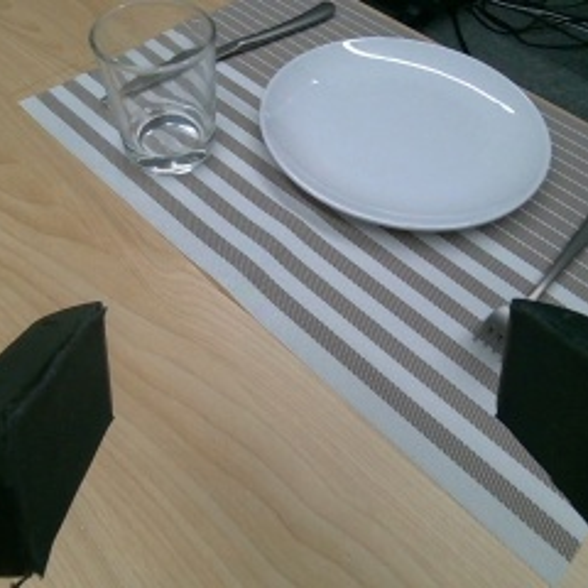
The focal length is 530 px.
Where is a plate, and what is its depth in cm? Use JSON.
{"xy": [405, 128], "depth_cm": 38.9}
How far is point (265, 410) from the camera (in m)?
0.273
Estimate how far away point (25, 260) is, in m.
0.320
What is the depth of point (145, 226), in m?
0.337
